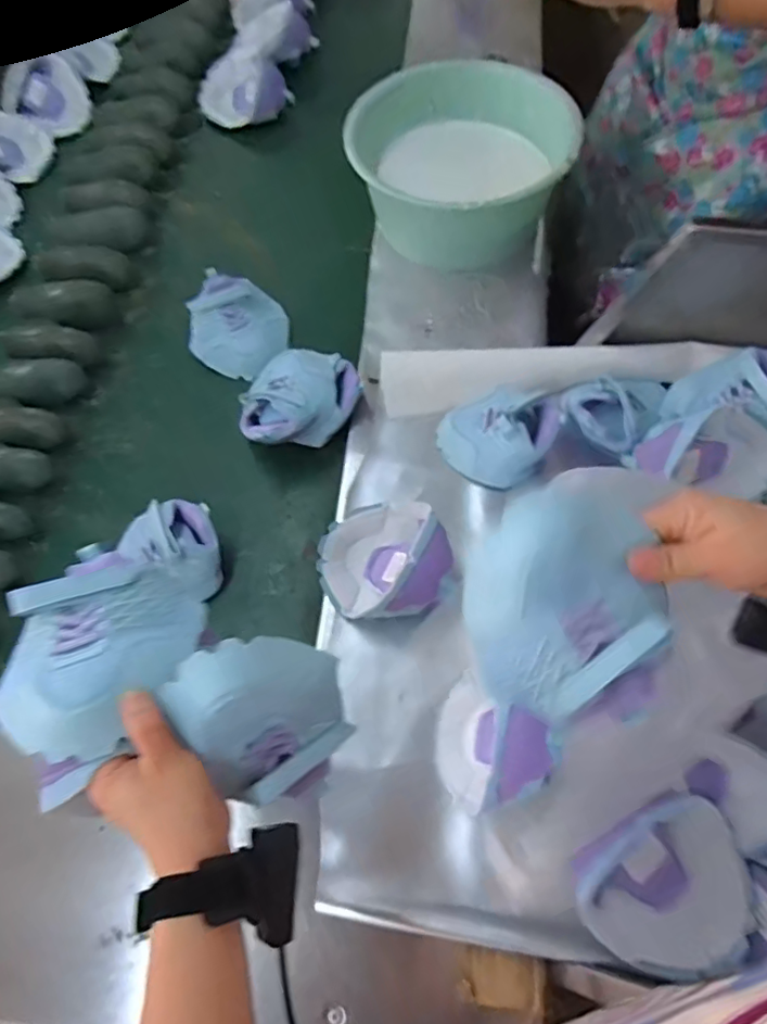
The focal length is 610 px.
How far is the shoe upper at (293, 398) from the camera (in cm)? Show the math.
Edge pixels: (241, 398), (359, 398)
Real size ≈ 15.1 cm
Size in the image = 359 - 241 = 118 px
Distance from the camera = focal length · real size / size in the image = 610 · 15.1 / 118 = 78.1 cm
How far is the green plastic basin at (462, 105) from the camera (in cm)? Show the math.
Edge pixels: (341, 138), (582, 138)
Real size ≈ 33.7 cm
Size in the image = 582 - 341 = 241 px
Distance from the camera = focal length · real size / size in the image = 610 · 33.7 / 241 = 85.3 cm
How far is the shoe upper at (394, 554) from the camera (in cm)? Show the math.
Edge pixels: (317, 562), (454, 562)
Real size ≈ 14.7 cm
Size in the image = 454 - 317 = 137 px
Distance from the camera = focal length · real size / size in the image = 610 · 14.7 / 137 = 65.5 cm
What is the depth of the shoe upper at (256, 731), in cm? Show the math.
Edge pixels: (197, 756), (332, 656)
Real size ≈ 11.8 cm
Size in the image = √((332 - 197)² + (756 - 656)²) = 168 px
Distance from the camera = focal length · real size / size in the image = 610 · 11.8 / 168 = 42.8 cm
